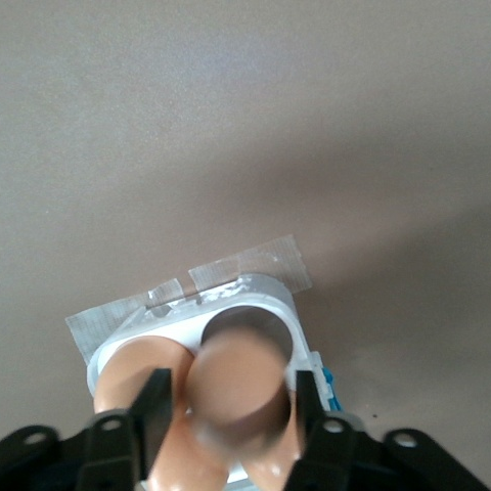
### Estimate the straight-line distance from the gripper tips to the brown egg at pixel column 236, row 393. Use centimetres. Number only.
1.4

